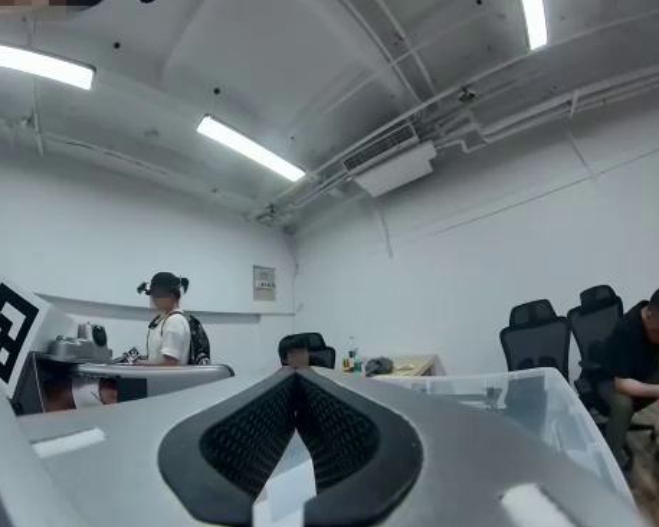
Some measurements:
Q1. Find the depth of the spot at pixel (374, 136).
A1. approx. 85.4 in

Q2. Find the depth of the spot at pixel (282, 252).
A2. approx. 146.3 in

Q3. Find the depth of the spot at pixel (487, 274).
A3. approx. 83.7 in

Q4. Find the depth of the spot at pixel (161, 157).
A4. approx. 74.5 in

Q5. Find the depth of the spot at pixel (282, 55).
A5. approx. 56.8 in

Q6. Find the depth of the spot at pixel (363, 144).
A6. approx. 88.0 in

